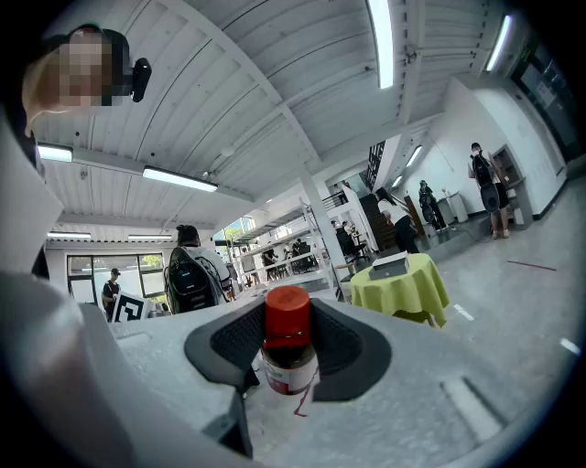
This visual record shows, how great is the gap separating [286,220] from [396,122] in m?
3.191

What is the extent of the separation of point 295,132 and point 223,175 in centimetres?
150.6

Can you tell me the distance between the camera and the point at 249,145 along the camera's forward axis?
1.956 meters

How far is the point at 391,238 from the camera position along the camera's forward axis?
3.783 m

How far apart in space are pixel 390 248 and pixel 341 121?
137.75 inches

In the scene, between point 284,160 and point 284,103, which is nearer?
point 284,103

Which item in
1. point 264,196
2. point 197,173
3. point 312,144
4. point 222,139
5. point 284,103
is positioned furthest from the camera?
point 264,196

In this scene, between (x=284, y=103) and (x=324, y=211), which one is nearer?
(x=284, y=103)

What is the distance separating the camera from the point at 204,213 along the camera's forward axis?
3.424 metres

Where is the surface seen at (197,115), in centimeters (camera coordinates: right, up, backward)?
(-110.2, 136.6, -116.7)

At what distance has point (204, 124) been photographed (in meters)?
1.329

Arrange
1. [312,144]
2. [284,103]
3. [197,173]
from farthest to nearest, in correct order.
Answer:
[312,144]
[197,173]
[284,103]

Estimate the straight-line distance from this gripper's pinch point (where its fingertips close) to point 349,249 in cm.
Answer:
387.8

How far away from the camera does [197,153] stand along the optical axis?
168.0 cm

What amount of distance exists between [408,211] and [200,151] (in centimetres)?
545.7

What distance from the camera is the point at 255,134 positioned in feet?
5.870

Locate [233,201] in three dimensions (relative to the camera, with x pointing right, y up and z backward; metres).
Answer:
(-1.487, 0.755, -3.402)

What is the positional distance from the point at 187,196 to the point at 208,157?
1.119m

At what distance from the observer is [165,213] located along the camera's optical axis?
265.4 centimetres

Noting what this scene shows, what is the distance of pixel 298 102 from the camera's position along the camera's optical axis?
57.33 inches

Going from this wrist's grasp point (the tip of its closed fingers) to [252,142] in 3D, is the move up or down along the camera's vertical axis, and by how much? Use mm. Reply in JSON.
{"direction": "up", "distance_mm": 1435}

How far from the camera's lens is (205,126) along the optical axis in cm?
136.1

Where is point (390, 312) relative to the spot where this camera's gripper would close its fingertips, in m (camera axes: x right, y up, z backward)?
(0.566, -0.404, -0.502)

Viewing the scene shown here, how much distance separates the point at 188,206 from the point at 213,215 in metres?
0.946

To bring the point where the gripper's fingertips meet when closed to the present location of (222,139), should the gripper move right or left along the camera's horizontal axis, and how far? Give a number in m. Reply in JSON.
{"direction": "left", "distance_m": 0.970}

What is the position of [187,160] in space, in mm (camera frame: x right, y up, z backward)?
(-1590, 1086, -1710)

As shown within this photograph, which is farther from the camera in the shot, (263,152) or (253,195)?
(253,195)
